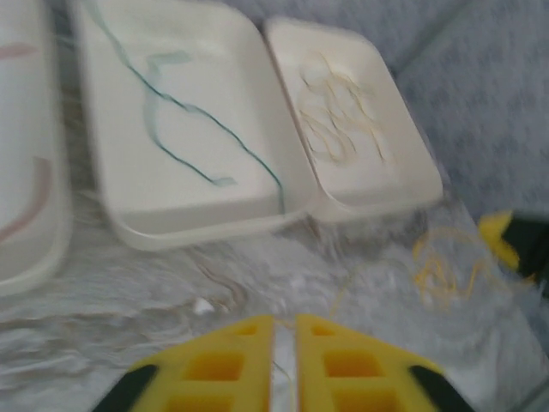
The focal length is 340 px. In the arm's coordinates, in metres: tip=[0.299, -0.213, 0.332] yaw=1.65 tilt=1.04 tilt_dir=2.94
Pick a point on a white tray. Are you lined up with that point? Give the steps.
White tray: pixel (160, 206)
Where the gripper would land if lowered vertically: (152, 383)
Offset right in the image ≈ -0.026 m (measured parallel to the ground, though from here the point appears right of the landing spot)
Offset up in the image ≈ 0.196 m
Image right, in the arm's axes = (cos(yaw), sin(yaw)) = (cos(1.65), sin(1.65)) = (-0.079, 0.997)
Image up, in the arm's axes = (-sin(yaw), cos(yaw)) = (-0.997, -0.079)
Move = offset right × image right + offset up × image up = -0.026 × (-0.079, 0.997) + 0.196 × (-0.997, -0.079) = (-0.193, -0.041) m
New position = tip + move = (0.299, -0.213) + (-0.193, -0.041) = (0.106, -0.254) m
Distance to move = √((-0.193)² + (-0.041)²) = 0.197 m
Lined up (within 0.02 m)? 0.197 ≥ 0.02, so no
